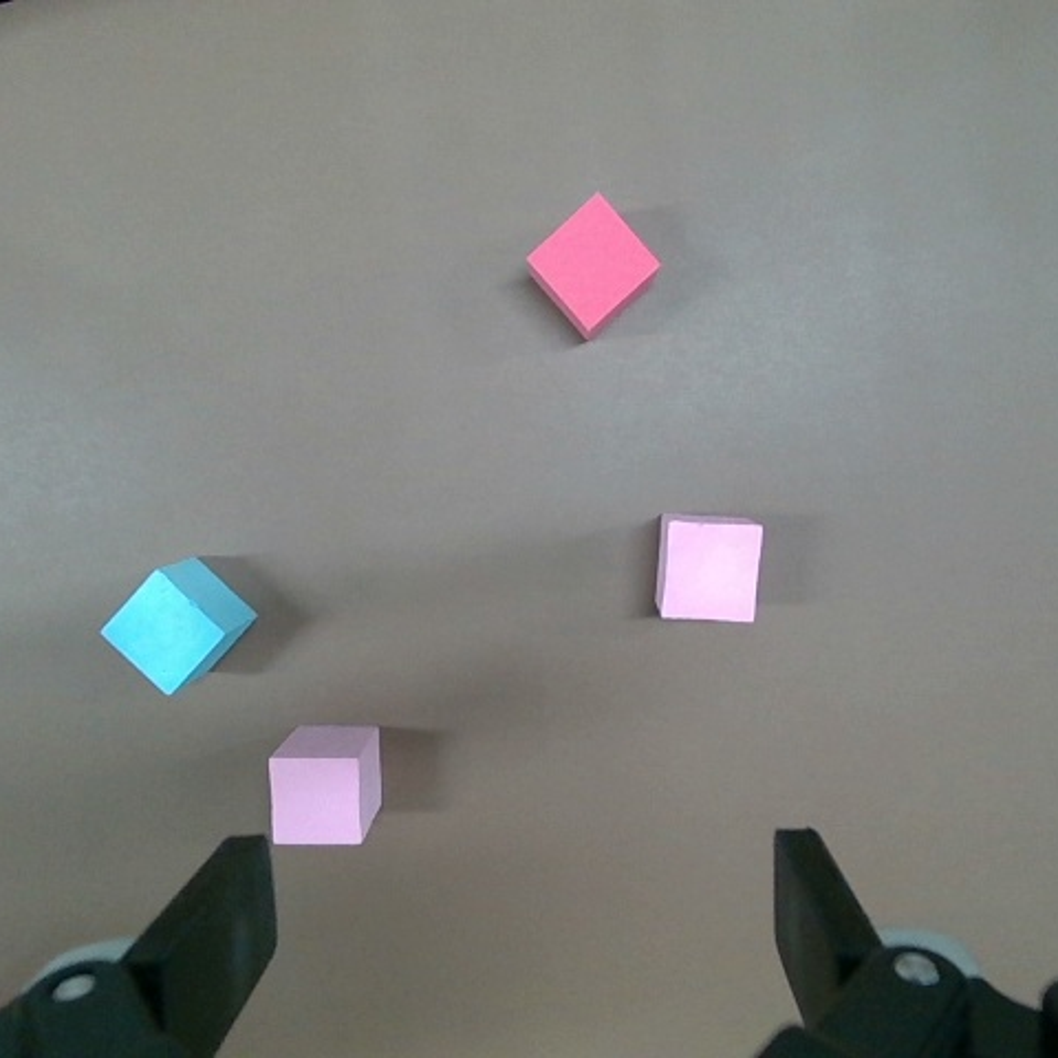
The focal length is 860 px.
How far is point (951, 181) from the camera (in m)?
0.563
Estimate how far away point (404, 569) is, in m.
0.602
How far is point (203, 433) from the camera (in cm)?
59.3
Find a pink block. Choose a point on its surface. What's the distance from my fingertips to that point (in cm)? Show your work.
Where the fingertips would meet: pixel (526, 843), depth ≈ 16.4 cm
Pink block: pixel (325, 781), depth ≈ 55.4 cm
Forward = object depth − fingertip depth = 55.4 − 16.4 = 39.0 cm
Right of the fingertips ≈ -15.7 cm
Down from the fingertips ≈ 10.2 cm
Distance = √(forward² + right² + down²) = √(39.0² + (-15.7)² + 10.2²) = 43.3 cm
